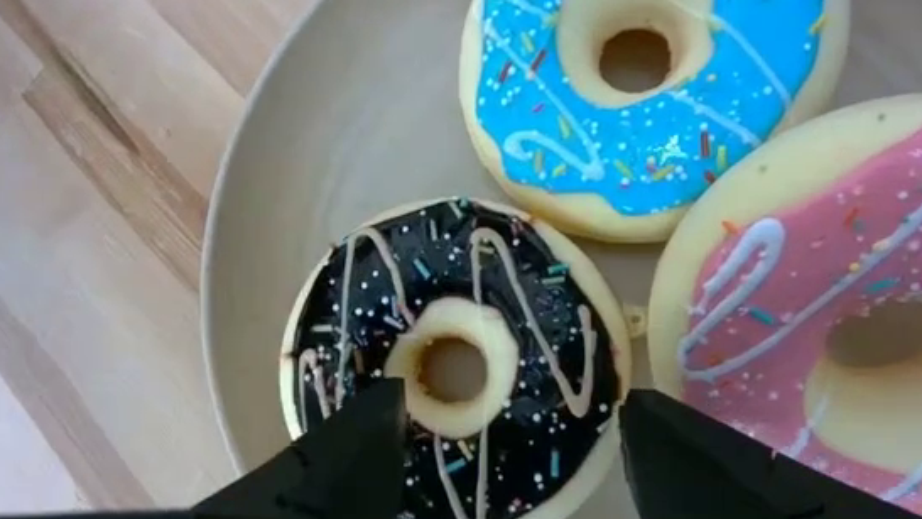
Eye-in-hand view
If the arm on the image's right takes whichever of the two is further right, which does it take, the chocolate donut located at (x=458, y=269) or the light blue donut located at (x=627, y=152)? Answer in JSON. -> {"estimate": "the light blue donut"}
Excluding the object nearer the left edge of the view, which one remains, the chocolate donut located at (x=458, y=269) or the pink donut located at (x=890, y=237)? Answer in JSON. -> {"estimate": "the pink donut"}
Which of the light blue donut located at (x=627, y=152) or the pink donut located at (x=890, y=237) sits with a smaller gap to the image's upper border? Answer in JSON. -> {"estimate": "the light blue donut"}
If the camera were centred on the light blue donut located at (x=627, y=152) and should pan to centre the pink donut located at (x=890, y=237), which pan direction would be an error, left or right? Answer in JSON. -> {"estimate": "left"}
Suppose you tipped the photo onto its side so its top edge faced right. Which of the pink donut located at (x=890, y=237) or the light blue donut located at (x=627, y=152) would sit nearer the left edge? Answer in JSON. -> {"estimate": "the pink donut"}
